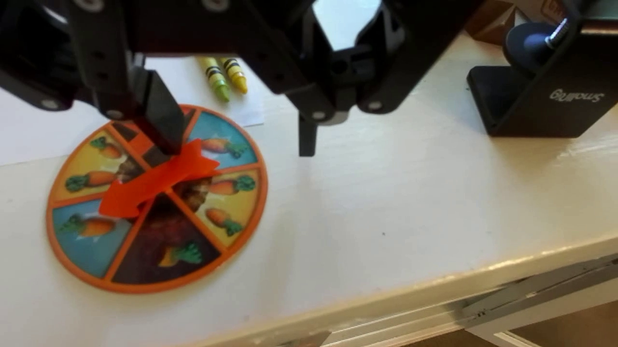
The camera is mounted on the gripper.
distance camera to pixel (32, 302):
135 mm.
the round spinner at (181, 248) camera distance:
147 mm.
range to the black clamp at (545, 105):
166 mm.
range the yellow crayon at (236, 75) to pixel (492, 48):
166 mm.
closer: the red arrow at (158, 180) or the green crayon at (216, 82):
The red arrow.
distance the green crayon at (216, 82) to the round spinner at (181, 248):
94 mm.
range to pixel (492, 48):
230 mm.
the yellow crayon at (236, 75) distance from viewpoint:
197 mm.
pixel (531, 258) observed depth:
156 mm.
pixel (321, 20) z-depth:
241 mm.
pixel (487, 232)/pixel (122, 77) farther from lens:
Pixel (487, 232).
